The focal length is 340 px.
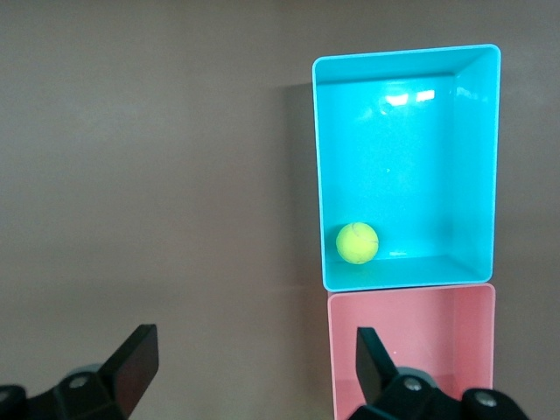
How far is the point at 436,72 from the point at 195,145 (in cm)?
39.5

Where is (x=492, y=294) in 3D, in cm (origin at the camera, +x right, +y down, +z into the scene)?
(30.4, 12.0, 48.6)

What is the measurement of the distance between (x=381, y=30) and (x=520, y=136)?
281 mm

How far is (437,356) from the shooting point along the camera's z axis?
60.7 centimetres

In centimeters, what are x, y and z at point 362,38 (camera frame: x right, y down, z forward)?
(12.5, -26.9, 52.2)

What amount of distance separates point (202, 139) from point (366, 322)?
423 millimetres

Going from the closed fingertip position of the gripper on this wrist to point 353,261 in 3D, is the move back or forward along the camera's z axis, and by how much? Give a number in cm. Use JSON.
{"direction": "forward", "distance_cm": 36.3}

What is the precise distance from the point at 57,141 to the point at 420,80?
0.601 meters

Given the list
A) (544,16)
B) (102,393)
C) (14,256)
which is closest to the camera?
(102,393)

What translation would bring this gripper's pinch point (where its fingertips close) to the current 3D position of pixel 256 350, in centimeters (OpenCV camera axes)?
(-3.5, 19.3, 45.1)

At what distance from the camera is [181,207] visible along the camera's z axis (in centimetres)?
57.3

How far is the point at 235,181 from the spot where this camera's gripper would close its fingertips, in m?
0.420

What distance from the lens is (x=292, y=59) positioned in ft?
1.737

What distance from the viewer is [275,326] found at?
1.987 feet

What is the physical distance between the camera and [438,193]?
1.839 ft

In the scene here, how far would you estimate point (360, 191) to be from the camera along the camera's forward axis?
0.564 metres

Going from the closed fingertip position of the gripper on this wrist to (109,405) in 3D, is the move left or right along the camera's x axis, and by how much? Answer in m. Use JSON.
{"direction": "left", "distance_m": 0.037}

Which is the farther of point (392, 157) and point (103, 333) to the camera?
point (103, 333)

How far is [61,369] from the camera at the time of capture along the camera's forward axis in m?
0.630

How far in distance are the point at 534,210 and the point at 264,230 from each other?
0.451m

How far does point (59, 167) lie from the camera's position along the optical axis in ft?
1.859

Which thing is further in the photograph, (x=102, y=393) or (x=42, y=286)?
(x=42, y=286)

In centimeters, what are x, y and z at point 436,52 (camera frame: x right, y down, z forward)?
(19.7, -20.4, 43.0)

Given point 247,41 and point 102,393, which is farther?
point 247,41

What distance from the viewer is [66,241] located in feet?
1.930

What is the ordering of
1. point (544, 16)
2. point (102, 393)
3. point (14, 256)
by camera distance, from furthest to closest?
point (14, 256), point (544, 16), point (102, 393)

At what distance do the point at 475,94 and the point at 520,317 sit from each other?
1.306 ft
